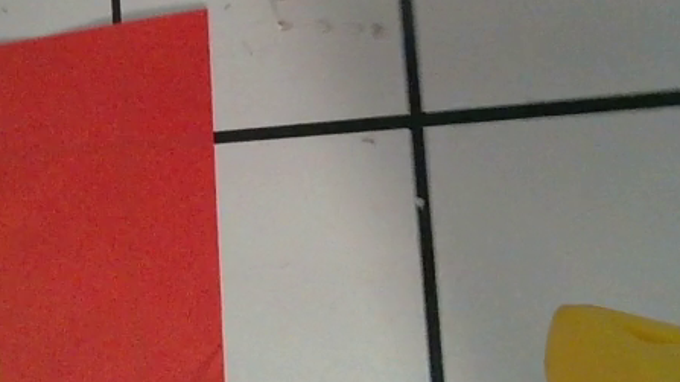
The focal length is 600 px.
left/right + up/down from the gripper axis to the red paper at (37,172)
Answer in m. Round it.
Left 0.08 m; down 0.05 m.
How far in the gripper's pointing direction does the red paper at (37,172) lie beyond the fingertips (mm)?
125 mm.
